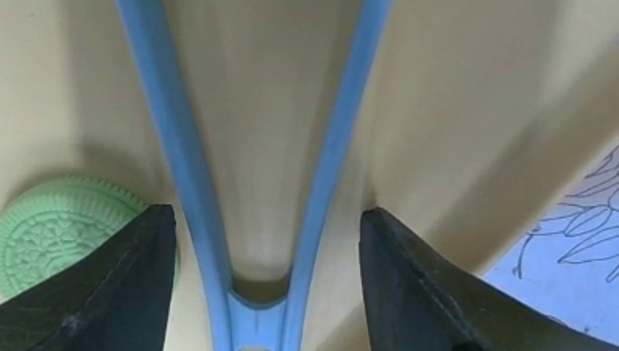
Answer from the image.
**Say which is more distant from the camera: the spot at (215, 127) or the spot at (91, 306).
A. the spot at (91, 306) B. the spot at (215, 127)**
B

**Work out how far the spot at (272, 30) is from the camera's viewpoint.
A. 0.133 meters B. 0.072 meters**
A

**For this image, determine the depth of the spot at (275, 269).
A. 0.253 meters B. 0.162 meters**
B

